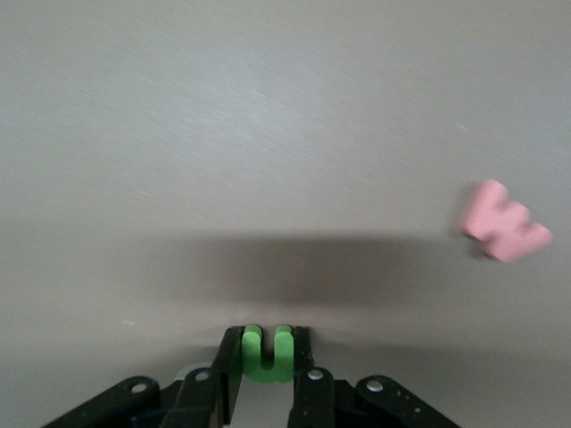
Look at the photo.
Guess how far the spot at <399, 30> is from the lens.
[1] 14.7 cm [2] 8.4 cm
1
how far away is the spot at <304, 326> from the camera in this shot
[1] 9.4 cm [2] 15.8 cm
2
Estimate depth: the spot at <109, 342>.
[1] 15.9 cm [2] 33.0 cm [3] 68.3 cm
1
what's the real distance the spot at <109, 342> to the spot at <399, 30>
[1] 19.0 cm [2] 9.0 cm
1
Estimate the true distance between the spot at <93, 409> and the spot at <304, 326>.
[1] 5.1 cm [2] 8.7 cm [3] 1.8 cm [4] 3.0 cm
2
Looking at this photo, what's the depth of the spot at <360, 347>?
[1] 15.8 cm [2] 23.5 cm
1
